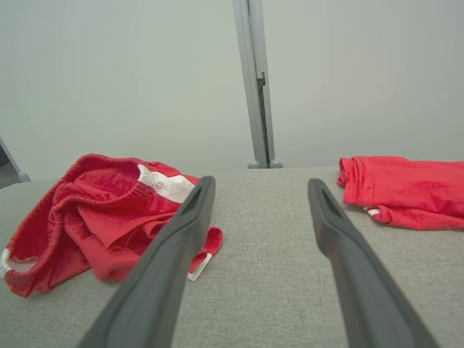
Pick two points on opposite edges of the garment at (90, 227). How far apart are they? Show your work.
Physical span ≈ 16.2 cm
Endpoints: (42, 291), (141, 161)
Span in pixels = √((141 - 42)² + (291 - 161)²) = 163 px
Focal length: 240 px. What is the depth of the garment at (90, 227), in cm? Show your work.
Depth = focal length × physical span / span in pixels = 240 × 16.2 / 163 = 23.9 cm
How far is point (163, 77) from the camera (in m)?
0.657
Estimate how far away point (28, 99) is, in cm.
75.5
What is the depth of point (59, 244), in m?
0.236
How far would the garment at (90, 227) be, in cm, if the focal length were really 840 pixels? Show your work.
Depth = focal length × physical span / span in pixels = 840 × 16.2 / 163 = 83.5 cm
